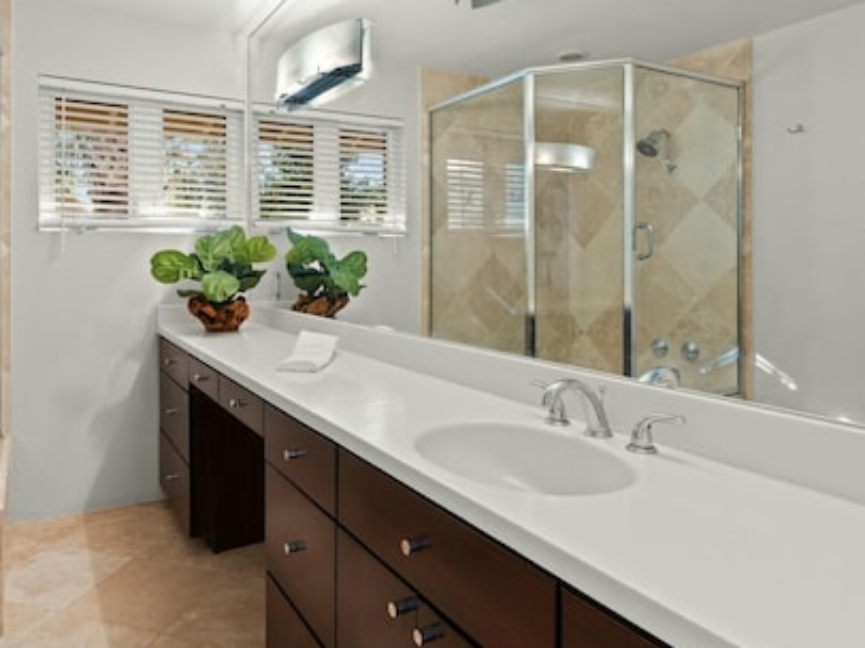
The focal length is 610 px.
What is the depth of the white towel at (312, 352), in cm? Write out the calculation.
Edge pixels: (279, 367), (338, 338)
Real size ≈ 20.3 cm
Size in the image = √((338 − 279)² + (367 − 338)²) = 66 px
Depth = focal length × real size ÷ size in the image = 610 × 20.3 ÷ 66 = 187.6 cm
